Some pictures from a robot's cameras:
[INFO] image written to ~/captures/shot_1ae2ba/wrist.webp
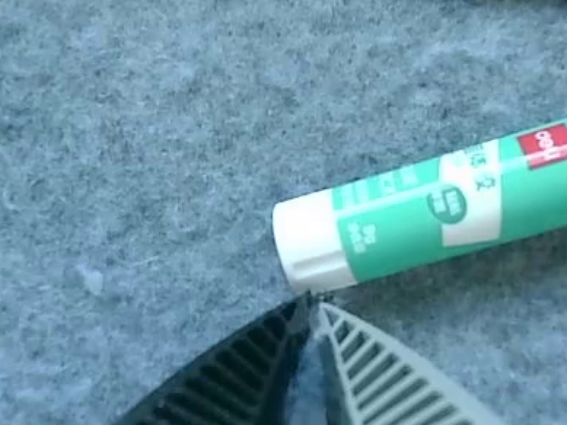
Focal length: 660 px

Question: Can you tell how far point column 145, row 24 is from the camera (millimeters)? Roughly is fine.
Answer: 174 millimeters

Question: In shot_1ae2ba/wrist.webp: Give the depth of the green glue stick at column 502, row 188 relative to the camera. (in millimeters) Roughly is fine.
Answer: 134 millimeters

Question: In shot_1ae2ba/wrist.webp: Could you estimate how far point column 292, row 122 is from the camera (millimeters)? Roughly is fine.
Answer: 163 millimeters

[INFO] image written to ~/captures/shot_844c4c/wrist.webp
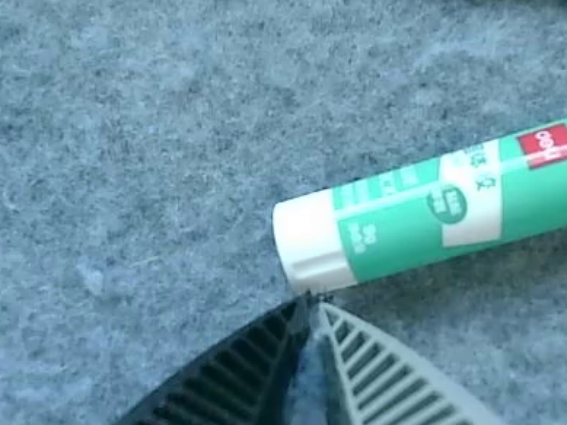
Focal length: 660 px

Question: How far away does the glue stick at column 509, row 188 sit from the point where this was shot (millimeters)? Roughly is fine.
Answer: 133 millimeters

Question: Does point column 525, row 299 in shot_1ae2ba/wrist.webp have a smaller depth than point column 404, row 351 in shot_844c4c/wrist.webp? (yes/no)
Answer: No

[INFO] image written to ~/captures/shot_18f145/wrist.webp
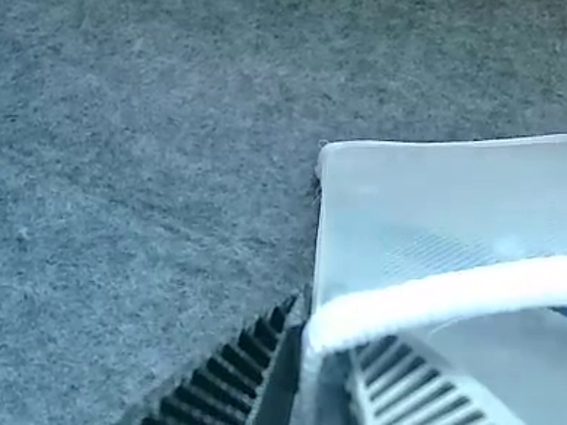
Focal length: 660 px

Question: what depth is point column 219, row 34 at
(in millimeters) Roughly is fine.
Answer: 342 millimeters

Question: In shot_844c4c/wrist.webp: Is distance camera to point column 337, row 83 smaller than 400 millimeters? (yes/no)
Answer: Yes

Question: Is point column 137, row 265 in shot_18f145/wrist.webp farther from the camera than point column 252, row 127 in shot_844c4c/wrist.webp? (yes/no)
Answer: Yes

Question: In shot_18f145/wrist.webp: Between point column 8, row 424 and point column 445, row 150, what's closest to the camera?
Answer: Point column 8, row 424

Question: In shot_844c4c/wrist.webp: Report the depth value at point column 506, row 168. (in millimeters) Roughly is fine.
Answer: 134 millimeters

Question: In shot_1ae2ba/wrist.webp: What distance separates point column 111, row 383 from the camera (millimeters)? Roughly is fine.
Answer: 168 millimeters

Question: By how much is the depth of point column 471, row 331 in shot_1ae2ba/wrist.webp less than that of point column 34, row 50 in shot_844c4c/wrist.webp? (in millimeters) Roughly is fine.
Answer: 35 millimeters

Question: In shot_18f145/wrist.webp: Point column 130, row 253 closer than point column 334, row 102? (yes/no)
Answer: Yes

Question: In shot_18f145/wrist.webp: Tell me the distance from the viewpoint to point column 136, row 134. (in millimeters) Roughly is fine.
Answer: 310 millimeters

